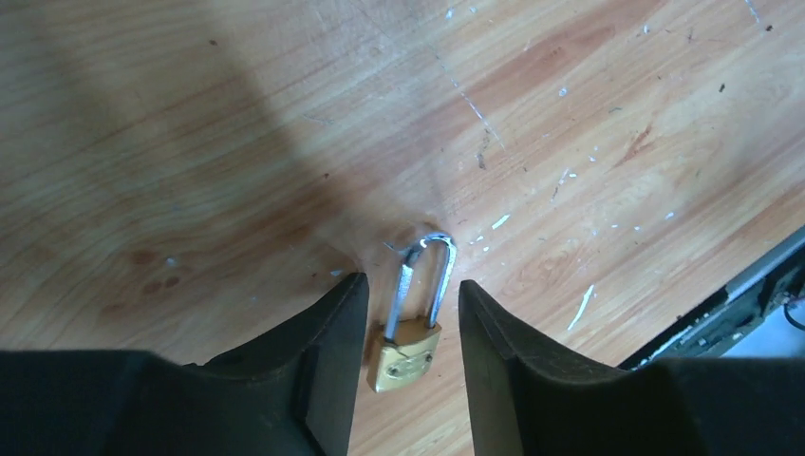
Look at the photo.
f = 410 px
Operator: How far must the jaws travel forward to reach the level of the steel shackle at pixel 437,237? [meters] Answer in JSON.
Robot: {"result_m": 0.017}
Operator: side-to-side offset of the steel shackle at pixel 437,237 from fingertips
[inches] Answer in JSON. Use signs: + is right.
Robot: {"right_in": 0.4}
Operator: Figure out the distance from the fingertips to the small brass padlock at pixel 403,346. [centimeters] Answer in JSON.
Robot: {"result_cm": 3.2}
